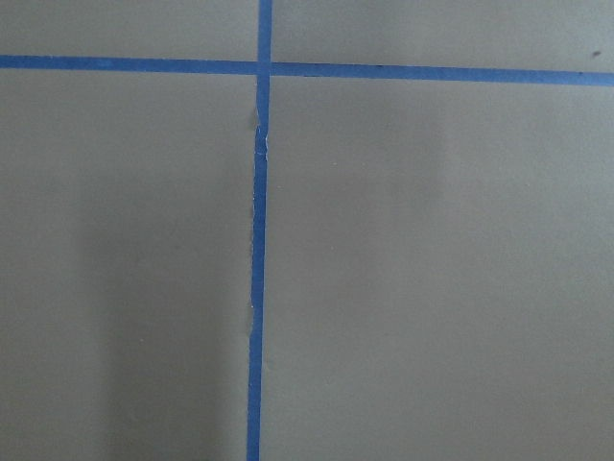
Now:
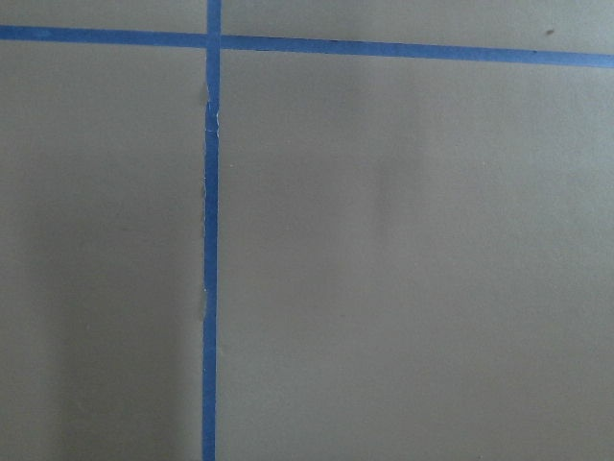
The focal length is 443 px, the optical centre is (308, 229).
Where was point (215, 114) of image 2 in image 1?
[264, 138]
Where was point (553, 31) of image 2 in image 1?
[599, 52]
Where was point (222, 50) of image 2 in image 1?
[271, 77]
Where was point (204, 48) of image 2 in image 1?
[255, 75]
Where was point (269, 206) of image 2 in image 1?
[314, 225]
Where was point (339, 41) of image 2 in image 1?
[384, 66]
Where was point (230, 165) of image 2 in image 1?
[278, 186]
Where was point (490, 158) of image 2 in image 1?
[535, 180]
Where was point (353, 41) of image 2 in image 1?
[398, 66]
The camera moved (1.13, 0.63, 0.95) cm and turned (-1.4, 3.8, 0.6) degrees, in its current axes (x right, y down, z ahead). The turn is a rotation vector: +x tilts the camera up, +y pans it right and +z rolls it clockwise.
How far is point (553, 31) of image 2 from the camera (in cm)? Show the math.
In image 1: (599, 52)
Lens distortion: small
With the camera's turn undone = (599, 52) rotated by (1.4, -3.8, -0.6) degrees = (559, 44)
Parallax in y = 44 − 31 = 13 px
Pixels from centre = 44 − 229 = -185 px
Depth = (focal length × move down − pixels from centre × move ahead) ÷ parallax = (443 × 0.63 − (-185) × 0.95) ÷ 13 = (279.09 − (-175.75)) ÷ 13 = 454.84 ÷ 13 = 35.0 cm
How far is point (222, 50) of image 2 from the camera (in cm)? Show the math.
In image 1: (271, 77)
Lens distortion: small
With the camera's turn undone = (271, 77) rotated by (1.4, -3.8, -0.6) degrees = (239, 64)
Parallax in x = 239 − 222 = 17 px
Pixels from centre = 239 − 308 = -69 px
Depth = (focal length × move right − pixels from centre × move ahead) ÷ parallax = (443 × 1.13 − (-69) × 0.95) ÷ 17 = (500.59 − (-65.55)) ÷ 17 = 566.14 ÷ 17 = 33.3 cm
